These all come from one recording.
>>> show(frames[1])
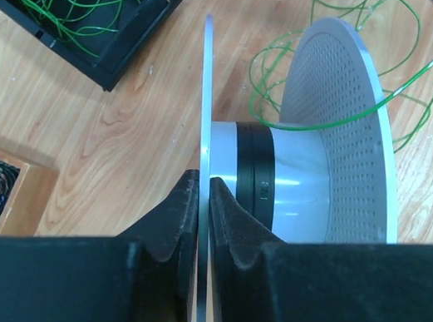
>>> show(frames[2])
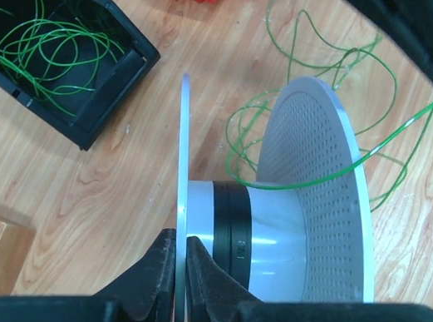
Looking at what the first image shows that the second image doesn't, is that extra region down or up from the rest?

down

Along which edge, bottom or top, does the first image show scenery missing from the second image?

bottom

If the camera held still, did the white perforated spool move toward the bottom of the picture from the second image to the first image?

no

